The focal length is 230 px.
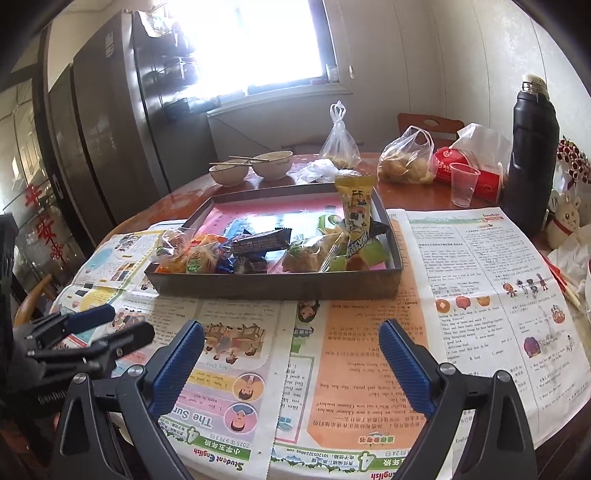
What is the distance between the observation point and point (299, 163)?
2.175ft

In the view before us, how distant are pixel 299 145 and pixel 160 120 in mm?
822

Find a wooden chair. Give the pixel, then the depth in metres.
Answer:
(429, 126), 0.908 metres

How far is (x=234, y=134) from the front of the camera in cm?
127.4

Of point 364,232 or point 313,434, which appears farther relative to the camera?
point 364,232

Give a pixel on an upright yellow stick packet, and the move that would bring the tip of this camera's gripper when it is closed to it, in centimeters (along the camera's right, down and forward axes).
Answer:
(357,211), offset (5.9, -8.1, 7.7)

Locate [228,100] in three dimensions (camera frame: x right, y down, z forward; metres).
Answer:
(-0.412, -1.015, 1.153)

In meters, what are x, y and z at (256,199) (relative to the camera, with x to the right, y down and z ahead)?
(-0.068, -0.110, 0.411)

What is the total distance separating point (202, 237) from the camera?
0.990ft

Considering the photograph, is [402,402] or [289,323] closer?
[402,402]

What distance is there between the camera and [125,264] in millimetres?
348

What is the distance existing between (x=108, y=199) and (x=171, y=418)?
4.277 feet

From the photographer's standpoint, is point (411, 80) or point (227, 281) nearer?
point (227, 281)

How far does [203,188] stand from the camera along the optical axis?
62.4cm

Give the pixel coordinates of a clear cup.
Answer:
(464,183)

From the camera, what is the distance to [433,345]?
163 millimetres

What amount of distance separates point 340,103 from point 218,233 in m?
0.41

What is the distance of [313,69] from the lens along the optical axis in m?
1.04

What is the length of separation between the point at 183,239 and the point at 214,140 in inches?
51.87

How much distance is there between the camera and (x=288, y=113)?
46.21 inches

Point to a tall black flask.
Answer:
(532, 155)
